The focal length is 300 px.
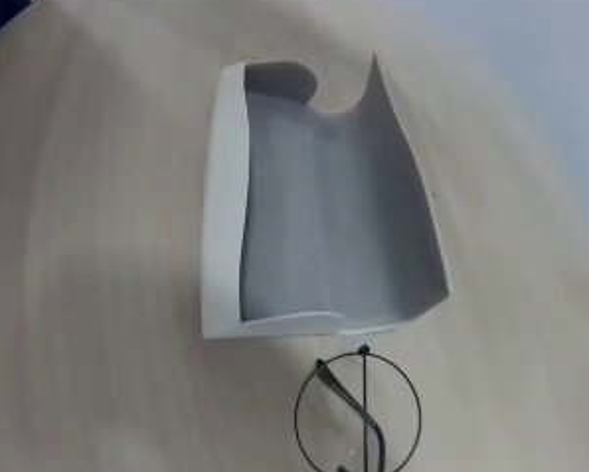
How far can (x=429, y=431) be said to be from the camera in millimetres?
133

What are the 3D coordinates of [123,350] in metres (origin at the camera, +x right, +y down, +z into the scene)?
(-0.072, 0.042, 0.113)

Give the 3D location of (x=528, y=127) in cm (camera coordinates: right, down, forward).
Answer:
(42.7, -24.4, 48.1)

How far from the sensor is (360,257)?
0.552 ft

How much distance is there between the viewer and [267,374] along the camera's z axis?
12.6 cm

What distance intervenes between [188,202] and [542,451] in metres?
0.325

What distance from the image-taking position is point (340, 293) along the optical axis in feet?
0.510

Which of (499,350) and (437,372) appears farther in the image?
(499,350)

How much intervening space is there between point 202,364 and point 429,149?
25.3 centimetres

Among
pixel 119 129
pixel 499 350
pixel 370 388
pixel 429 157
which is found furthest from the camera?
pixel 429 157

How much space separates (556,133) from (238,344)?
106.3 cm

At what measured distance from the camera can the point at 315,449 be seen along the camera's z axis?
11.4 centimetres

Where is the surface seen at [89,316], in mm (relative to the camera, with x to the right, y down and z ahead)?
(-86, 28, 115)

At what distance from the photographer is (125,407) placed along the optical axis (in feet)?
0.336

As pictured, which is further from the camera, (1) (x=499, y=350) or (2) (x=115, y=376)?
(1) (x=499, y=350)

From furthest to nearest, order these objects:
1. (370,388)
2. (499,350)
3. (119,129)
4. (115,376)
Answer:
(499,350) > (119,129) > (370,388) > (115,376)

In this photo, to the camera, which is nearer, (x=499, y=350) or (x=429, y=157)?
(x=499, y=350)

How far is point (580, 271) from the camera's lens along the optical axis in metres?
0.325

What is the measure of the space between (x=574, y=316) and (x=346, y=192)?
339 millimetres

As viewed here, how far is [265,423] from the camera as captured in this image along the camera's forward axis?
0.114 m

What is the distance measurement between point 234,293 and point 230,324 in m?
0.013

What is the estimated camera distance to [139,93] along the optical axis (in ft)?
0.573

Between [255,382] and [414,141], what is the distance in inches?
9.19
